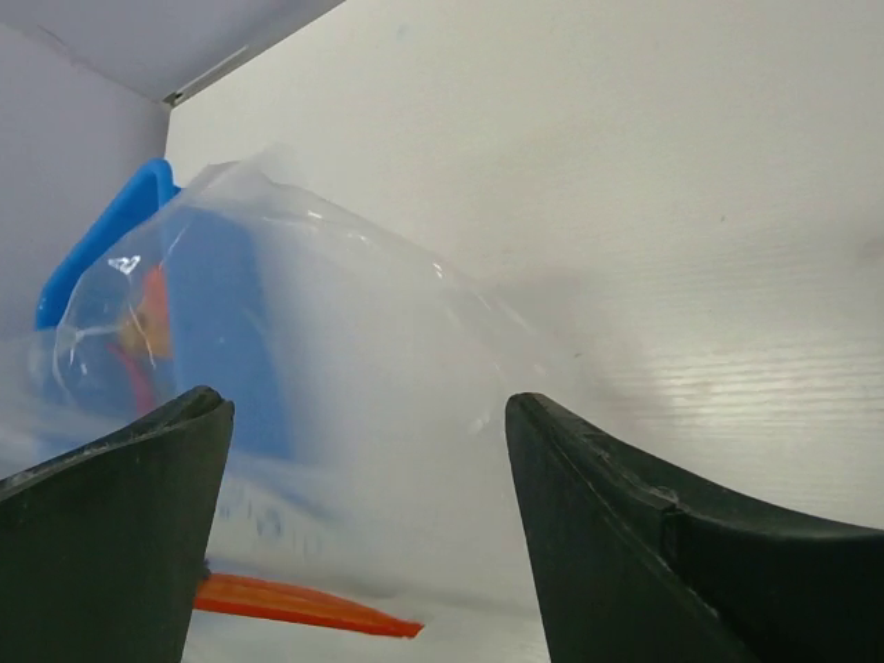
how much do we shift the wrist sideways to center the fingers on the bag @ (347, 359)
0.9in left.
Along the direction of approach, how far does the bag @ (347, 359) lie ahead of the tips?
9.3in.
